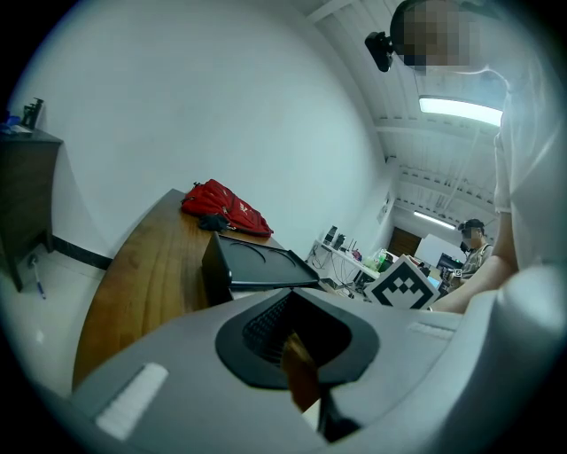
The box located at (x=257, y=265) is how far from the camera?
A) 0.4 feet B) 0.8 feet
B) 0.8 feet
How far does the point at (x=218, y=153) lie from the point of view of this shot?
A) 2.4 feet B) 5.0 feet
A) 2.4 feet
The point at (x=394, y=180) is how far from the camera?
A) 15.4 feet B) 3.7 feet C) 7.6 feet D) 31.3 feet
C) 7.6 feet
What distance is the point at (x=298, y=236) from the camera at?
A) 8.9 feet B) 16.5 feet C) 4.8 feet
C) 4.8 feet
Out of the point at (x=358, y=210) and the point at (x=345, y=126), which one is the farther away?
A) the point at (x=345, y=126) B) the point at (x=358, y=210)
B) the point at (x=358, y=210)
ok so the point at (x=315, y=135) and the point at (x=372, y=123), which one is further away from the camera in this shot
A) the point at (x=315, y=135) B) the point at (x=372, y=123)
B) the point at (x=372, y=123)
